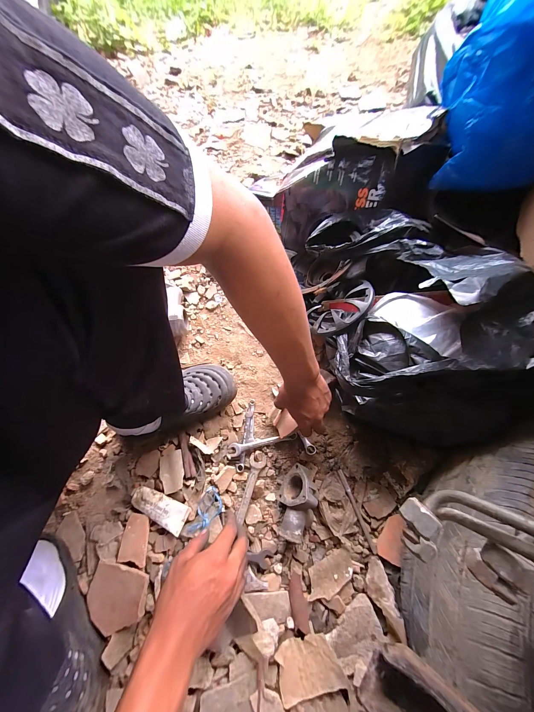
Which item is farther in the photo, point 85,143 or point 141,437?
point 141,437

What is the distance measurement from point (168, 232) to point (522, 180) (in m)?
0.721

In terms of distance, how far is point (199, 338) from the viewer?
0.626 meters

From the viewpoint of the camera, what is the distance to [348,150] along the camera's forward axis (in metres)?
0.540

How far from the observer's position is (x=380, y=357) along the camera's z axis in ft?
1.453

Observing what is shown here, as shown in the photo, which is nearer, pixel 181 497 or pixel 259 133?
pixel 181 497

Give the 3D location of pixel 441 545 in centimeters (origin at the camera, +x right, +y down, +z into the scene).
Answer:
(24.3, 26.4, 34.2)

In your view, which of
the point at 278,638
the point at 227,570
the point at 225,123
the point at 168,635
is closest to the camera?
the point at 168,635

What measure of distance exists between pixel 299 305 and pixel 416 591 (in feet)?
1.432

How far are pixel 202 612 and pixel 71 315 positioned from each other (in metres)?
0.340

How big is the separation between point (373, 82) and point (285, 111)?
50.0cm

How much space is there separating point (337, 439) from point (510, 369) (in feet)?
1.009

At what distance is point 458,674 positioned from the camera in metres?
0.282

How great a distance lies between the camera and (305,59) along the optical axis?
144.3 cm

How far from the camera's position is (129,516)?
459 millimetres

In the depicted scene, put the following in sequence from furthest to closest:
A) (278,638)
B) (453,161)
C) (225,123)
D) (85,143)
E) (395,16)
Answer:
(395,16) > (225,123) > (453,161) > (278,638) > (85,143)

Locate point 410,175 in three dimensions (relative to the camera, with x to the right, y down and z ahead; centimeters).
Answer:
(31.5, -39.5, 53.6)

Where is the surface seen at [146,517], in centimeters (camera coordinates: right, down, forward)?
(-22.2, 29.9, 45.4)

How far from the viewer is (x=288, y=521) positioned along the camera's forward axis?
426 millimetres

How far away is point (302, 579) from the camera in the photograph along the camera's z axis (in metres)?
0.420

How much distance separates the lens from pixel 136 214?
0.125 meters

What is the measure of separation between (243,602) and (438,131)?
95.9 centimetres

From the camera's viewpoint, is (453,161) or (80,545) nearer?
(80,545)
